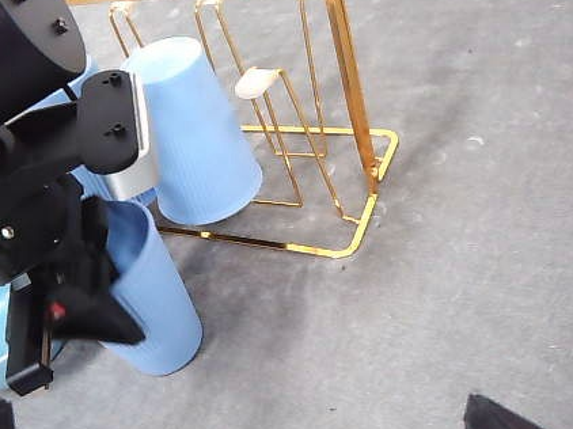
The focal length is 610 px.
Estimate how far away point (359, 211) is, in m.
0.454
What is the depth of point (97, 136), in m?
0.257
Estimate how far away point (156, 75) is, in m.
0.382
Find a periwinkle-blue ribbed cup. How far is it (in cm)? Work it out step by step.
Location: (208, 167)
Edge pixels: (169, 39), (218, 218)
Apparent size = √((218 - 169)² + (218 - 39)²) = 186 px
Actual size ≈ 12.4 cm
Distance = focal length · actual size / apparent size = 610 · 12.4 / 186 = 40.7 cm
